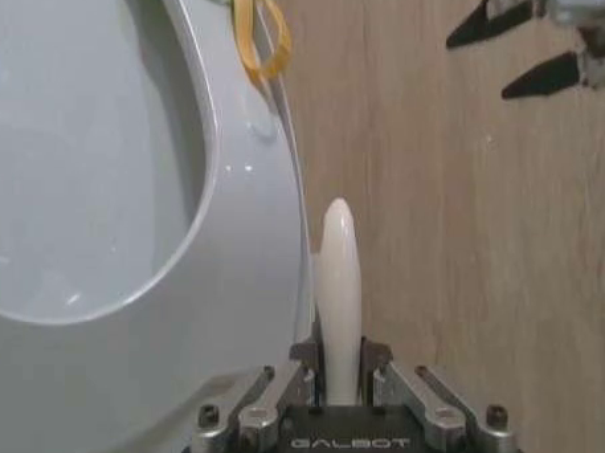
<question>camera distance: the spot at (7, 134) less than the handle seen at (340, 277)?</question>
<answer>No.</answer>
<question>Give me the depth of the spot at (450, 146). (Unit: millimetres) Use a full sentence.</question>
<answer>Along the camera's viewing axis, the spot at (450, 146) is 585 mm out.</answer>
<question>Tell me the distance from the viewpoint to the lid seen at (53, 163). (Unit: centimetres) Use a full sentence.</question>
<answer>The lid seen at (53, 163) lies at roughly 31.4 cm from the camera.</answer>
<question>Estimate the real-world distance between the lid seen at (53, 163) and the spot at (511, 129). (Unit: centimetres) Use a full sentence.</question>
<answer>The direct distance between the lid seen at (53, 163) and the spot at (511, 129) works out to 49.5 cm.</answer>
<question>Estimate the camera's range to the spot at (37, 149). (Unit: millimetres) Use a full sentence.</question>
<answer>The spot at (37, 149) is at a depth of 309 mm.</answer>
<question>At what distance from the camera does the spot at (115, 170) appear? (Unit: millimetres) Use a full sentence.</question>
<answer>The depth of the spot at (115, 170) is 345 mm.</answer>
